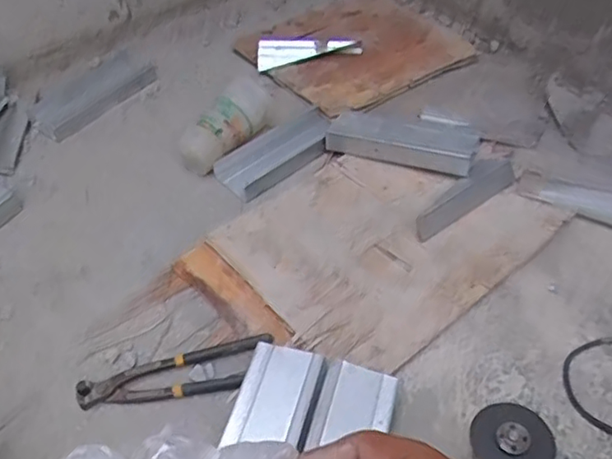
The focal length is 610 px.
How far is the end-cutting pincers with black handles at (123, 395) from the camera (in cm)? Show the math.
Opposite edges: (75, 391), (272, 341)
True size ≈ 22.6 cm
Apparent size = √((272 - 75)² + (391 - 341)²) = 203 px
Distance = focal length · true size / apparent size = 610 · 22.6 / 203 = 67.9 cm
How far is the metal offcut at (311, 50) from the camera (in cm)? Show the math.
Opposite edges: (256, 54), (362, 52)
True size ≈ 19.0 cm
Apparent size = √((362 - 256)² + (54 - 52)²) = 106 px
Distance = focal length · true size / apparent size = 610 · 19.0 / 106 = 109.3 cm
